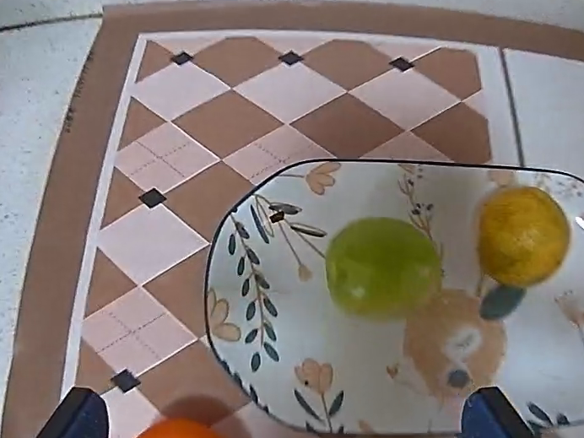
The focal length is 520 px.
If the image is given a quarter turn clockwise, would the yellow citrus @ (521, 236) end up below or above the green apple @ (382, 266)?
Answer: Below
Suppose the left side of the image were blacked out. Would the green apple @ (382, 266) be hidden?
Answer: No
